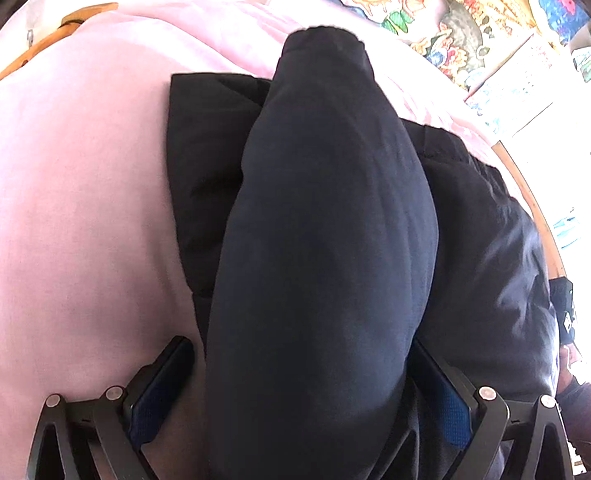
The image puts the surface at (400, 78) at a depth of 440 millimetres.
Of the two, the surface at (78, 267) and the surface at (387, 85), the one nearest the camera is the surface at (78, 267).
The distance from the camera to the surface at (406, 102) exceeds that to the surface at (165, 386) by 288 millimetres.
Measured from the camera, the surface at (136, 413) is 52 millimetres away.
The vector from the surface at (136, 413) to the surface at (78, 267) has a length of 54 millimetres.
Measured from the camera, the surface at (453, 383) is 64 millimetres away.
